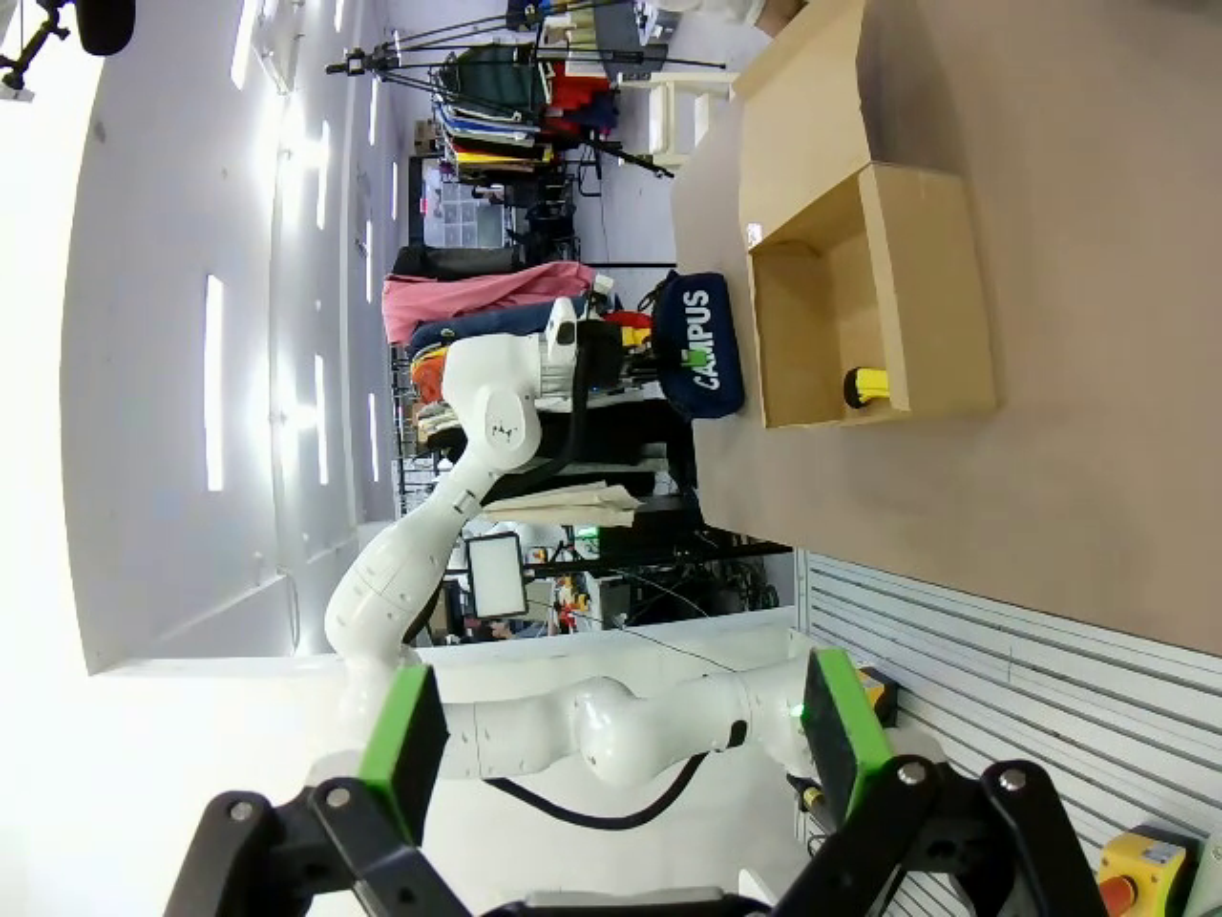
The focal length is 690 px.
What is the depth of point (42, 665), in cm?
162.1
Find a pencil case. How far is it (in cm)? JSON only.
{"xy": [690, 344], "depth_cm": 91.1}
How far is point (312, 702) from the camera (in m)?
1.787
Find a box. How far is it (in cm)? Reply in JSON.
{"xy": [919, 287], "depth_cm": 43.3}
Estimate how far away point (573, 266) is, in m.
2.192
